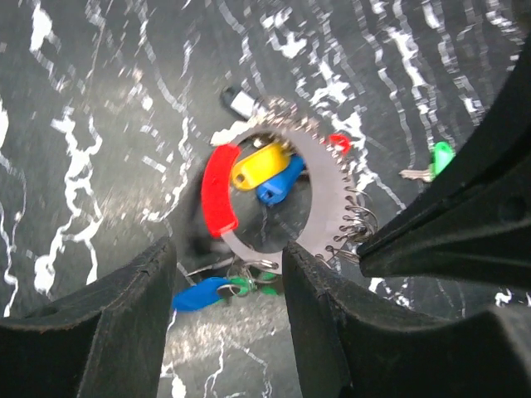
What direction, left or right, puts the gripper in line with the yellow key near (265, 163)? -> right
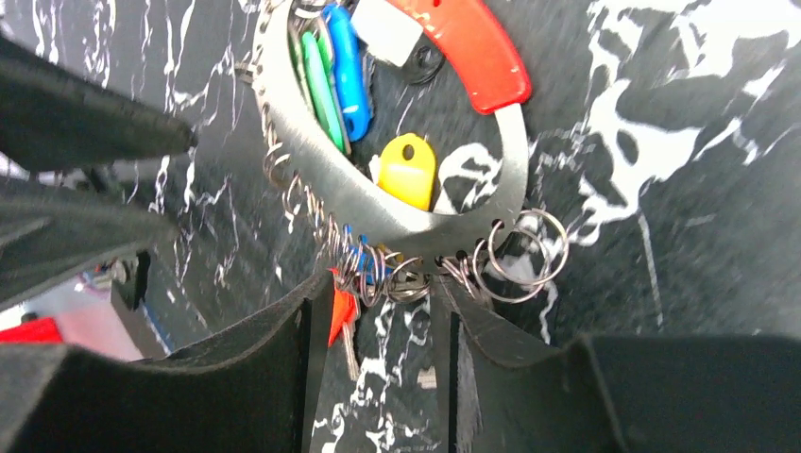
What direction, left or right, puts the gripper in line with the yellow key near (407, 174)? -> right
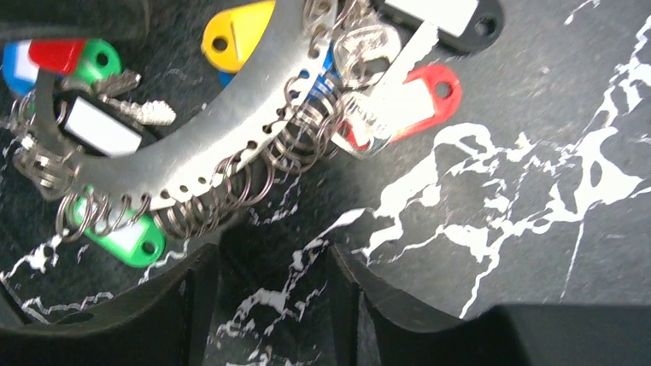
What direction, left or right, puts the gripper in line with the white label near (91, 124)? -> left
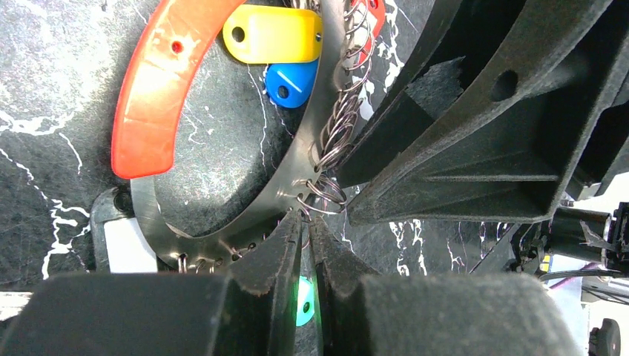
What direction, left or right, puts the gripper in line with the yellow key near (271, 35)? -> left
